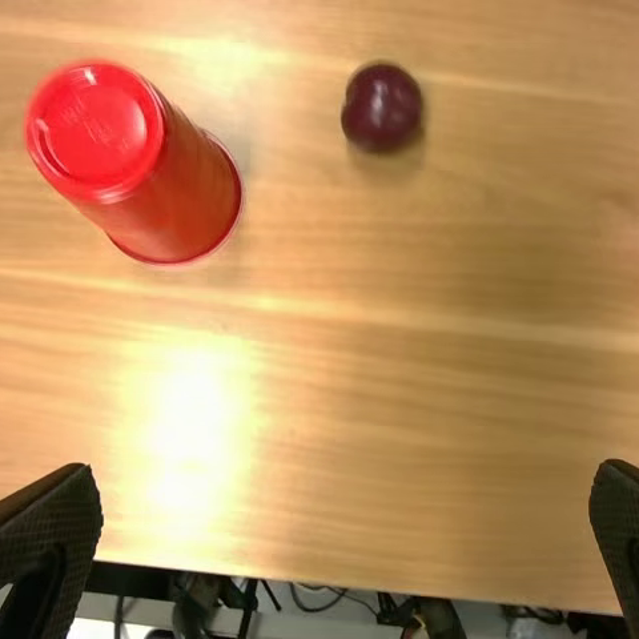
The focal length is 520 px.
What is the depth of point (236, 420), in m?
0.34
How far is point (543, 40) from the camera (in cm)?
35.0
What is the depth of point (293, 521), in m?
0.34
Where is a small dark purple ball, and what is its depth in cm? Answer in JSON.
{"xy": [382, 108], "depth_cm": 30.3}
